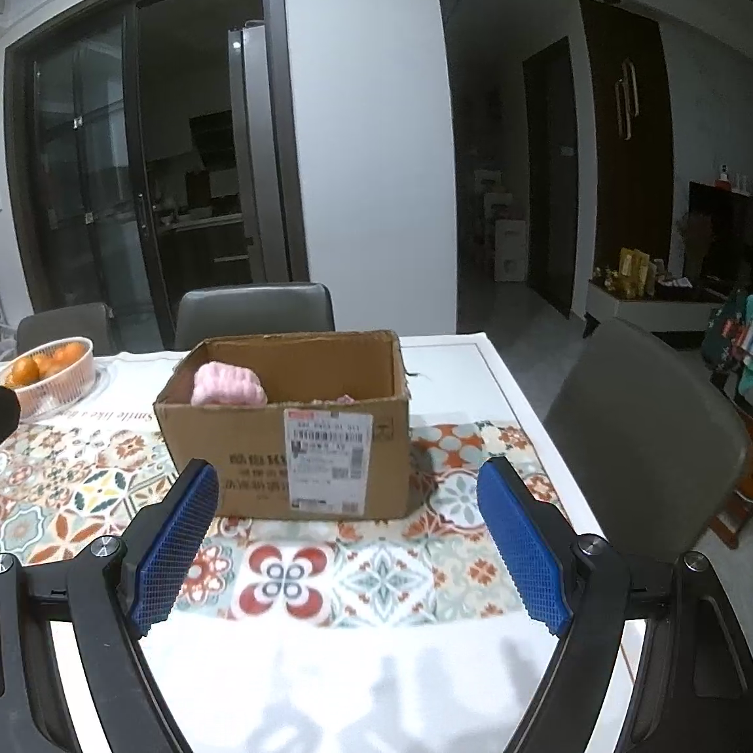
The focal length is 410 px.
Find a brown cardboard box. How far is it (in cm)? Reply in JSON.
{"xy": [298, 370], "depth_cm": 46.9}
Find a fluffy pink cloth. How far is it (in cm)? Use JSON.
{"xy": [218, 382], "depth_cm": 40.3}
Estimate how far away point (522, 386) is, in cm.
191.4
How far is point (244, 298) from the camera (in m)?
0.836
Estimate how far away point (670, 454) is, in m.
0.316
